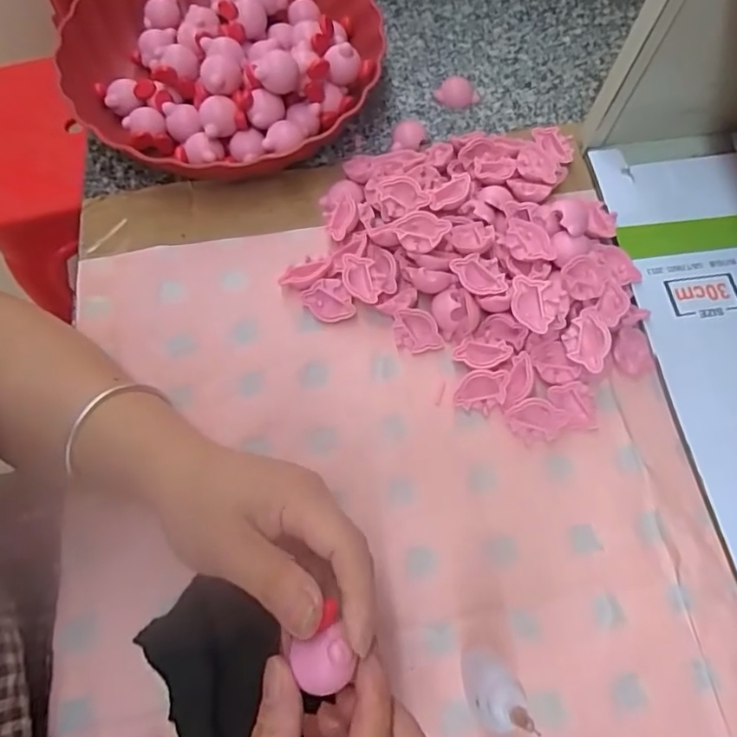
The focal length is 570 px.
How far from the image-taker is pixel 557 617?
332 mm

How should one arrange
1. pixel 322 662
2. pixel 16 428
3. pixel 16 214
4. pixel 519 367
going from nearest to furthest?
pixel 322 662, pixel 16 428, pixel 519 367, pixel 16 214

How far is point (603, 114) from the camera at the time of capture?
38.2 centimetres

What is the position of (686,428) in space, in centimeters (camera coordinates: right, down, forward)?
(19.7, 3.6, 34.6)

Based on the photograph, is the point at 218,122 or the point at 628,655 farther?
the point at 218,122

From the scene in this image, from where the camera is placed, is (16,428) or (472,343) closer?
(16,428)

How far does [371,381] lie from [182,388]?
0.119 m

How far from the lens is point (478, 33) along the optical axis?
1.537 ft

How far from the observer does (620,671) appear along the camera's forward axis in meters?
0.322

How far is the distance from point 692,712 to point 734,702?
0.95 inches

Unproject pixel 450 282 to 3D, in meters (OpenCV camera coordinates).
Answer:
(0.054, -0.058, 0.363)

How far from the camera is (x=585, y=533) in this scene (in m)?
0.341

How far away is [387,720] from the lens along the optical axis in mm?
244

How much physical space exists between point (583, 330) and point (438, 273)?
0.323ft

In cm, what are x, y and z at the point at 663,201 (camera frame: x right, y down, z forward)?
(21.4, -12.2, 38.7)

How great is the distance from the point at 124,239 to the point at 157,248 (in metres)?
0.029

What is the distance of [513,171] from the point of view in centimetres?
38.9

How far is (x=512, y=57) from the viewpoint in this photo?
462 millimetres

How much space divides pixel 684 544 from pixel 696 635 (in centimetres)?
4.7

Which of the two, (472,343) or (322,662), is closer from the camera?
(322,662)

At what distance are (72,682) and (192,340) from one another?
0.192 meters

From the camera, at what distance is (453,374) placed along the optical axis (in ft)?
1.223

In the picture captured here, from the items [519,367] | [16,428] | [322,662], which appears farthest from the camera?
[519,367]
